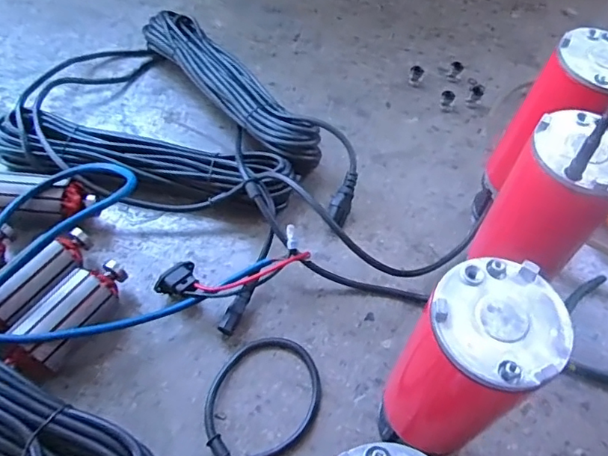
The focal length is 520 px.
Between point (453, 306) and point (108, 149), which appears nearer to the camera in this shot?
point (453, 306)

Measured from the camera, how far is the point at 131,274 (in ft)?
1.821

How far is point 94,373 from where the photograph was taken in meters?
0.495

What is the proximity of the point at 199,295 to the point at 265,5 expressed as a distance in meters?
0.537

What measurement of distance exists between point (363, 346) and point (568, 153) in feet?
0.878

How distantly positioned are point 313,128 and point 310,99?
116 millimetres

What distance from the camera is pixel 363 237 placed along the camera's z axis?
1.950 ft

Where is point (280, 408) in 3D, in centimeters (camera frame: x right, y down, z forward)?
(-2.1, 16.6, 48.2)

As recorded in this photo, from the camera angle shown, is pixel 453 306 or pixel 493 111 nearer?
pixel 453 306

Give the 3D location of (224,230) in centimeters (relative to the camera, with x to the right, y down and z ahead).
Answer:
(-8.9, 0.3, 59.4)

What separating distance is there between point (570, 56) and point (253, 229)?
1.175ft

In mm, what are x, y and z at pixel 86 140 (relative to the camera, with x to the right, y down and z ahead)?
(-246, -99, 604)

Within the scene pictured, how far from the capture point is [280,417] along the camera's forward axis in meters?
0.478

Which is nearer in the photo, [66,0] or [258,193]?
[258,193]

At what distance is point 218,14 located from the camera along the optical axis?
2.677 feet

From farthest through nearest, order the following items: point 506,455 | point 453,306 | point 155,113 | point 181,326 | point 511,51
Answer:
point 511,51 → point 155,113 → point 181,326 → point 506,455 → point 453,306

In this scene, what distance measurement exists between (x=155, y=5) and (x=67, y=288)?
53.3 cm

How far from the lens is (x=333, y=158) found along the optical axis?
65.3 cm

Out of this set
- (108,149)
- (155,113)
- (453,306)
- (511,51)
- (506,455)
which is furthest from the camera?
(511,51)

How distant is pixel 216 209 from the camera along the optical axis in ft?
1.990

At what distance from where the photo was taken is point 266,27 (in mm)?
804

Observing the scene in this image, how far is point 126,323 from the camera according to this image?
48.4cm

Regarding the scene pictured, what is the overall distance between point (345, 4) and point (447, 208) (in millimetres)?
437
